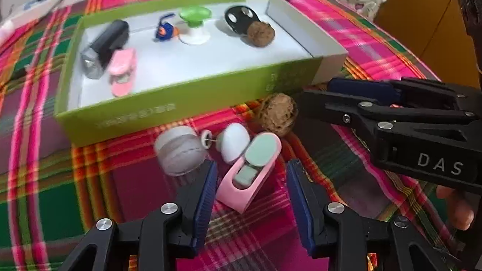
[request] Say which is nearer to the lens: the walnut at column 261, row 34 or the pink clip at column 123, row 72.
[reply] The pink clip
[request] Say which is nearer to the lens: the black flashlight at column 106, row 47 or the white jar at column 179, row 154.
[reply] The white jar
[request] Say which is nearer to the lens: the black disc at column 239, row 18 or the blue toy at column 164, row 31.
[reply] The blue toy
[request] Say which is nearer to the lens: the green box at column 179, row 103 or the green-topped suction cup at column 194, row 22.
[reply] The green box
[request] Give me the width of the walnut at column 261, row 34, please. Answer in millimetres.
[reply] 29 millimetres
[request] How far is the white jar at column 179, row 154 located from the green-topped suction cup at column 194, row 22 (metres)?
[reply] 0.139 metres
